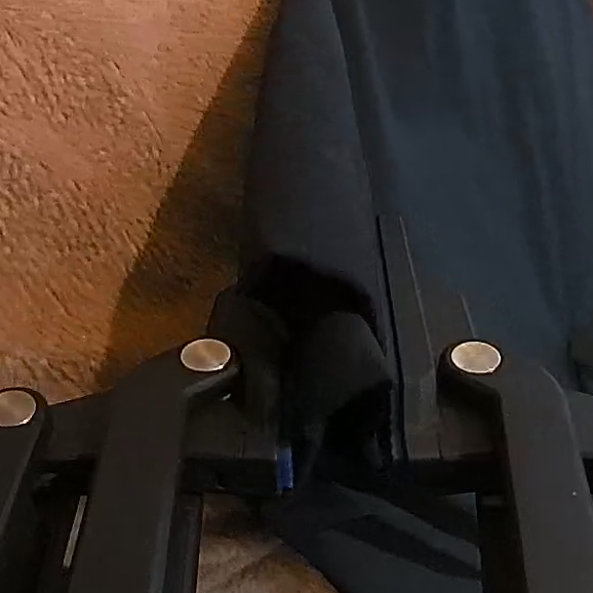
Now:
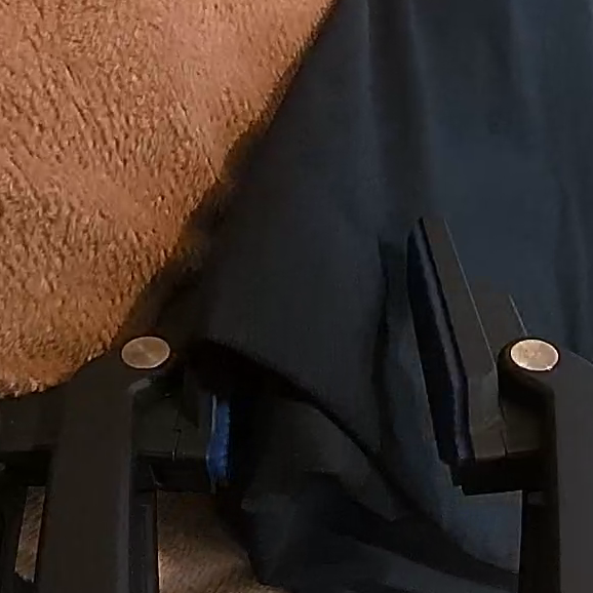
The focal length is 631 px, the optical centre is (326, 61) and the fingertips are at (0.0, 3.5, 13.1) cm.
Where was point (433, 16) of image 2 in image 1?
out of view
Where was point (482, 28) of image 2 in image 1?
[428, 6]
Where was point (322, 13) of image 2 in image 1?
out of view
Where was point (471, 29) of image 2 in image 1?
[417, 6]
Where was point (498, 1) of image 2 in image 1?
out of view
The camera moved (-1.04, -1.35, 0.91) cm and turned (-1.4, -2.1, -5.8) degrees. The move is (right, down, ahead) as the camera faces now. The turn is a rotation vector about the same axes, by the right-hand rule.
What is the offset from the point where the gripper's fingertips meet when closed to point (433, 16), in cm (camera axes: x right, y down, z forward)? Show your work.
In image 1: out of view, so can't triangulate
Estimated depth ≈ 16.5 cm
Right of the camera = (x - centre x) × depth / focal length = (433 - 326) × 16.5 / 631 = 2.8 cm
Down from the camera = (y - centre y) × depth / focal length = (16 - 61) × 16.5 / 631 = -1.2 cm
Offset = (right, down, depth) - fingertips = (2.8, -1.2, 16.5) - (0.0, 3.5, 13.1) = (2.8, -4.7, 3.4) cm
Between the fingers? no
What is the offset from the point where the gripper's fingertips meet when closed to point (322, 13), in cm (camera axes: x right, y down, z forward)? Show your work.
In image 1: out of view, so can't triangulate
Estimated depth ≈ 15.1 cm
Right of the camera = (x - centre x) × depth / focal length = (322 - 326) × 15.1 / 631 = -0.1 cm
Down from the camera = (y - centre y) × depth / focal length = (13 - 61) × 15.1 / 631 = -1.1 cm
Offset = (right, down, depth) - fingertips = (-0.1, -1.1, 15.1) - (0.0, 3.5, 13.1) = (-0.1, -4.6, 2.0) cm
Between the fingers? no
